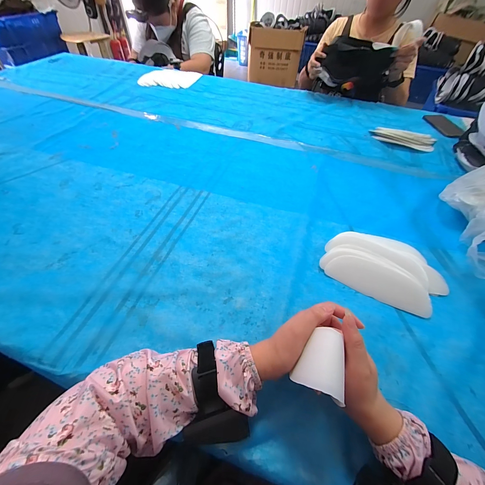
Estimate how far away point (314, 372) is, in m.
0.23
